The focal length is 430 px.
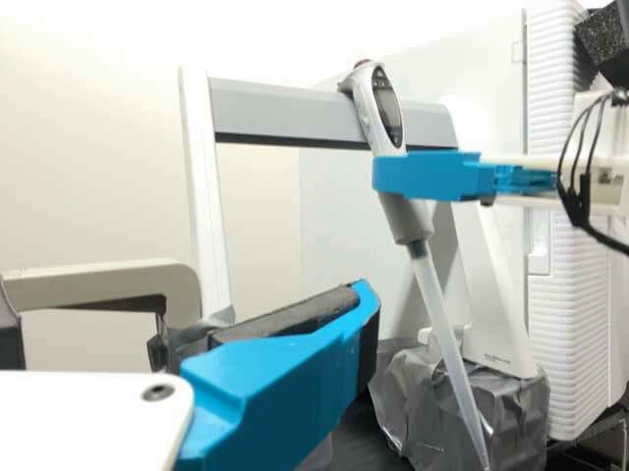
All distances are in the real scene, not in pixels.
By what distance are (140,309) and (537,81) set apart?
1.354ft

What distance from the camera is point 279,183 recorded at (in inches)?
40.43

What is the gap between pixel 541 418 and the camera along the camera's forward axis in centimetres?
40.4

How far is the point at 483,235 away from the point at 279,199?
66.0cm

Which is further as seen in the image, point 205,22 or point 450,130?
point 205,22

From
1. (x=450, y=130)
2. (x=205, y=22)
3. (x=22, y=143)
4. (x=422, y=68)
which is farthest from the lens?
(x=205, y=22)

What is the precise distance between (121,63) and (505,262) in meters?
0.814

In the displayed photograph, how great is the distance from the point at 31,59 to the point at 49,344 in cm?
54.4

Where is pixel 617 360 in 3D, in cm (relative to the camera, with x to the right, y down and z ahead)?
(35.9, 14.9, 51.4)

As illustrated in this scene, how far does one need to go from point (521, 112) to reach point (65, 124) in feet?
2.591

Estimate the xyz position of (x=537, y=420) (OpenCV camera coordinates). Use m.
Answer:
(0.206, 0.171, 0.401)

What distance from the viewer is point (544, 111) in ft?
1.383

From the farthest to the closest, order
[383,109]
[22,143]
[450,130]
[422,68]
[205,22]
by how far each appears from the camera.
[205,22] > [22,143] > [422,68] > [450,130] > [383,109]

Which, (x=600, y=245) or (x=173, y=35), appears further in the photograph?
(x=173, y=35)

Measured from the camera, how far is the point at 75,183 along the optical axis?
832mm

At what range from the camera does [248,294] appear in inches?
39.22

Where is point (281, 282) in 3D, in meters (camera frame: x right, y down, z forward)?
(-0.080, 0.112, 1.036)

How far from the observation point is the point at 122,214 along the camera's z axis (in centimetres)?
86.6

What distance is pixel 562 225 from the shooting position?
1.379 ft

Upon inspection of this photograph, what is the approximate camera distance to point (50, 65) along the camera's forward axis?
0.814m

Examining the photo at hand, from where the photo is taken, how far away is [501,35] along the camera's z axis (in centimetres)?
44.8

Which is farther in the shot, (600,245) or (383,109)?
(600,245)

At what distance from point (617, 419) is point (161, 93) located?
953 millimetres
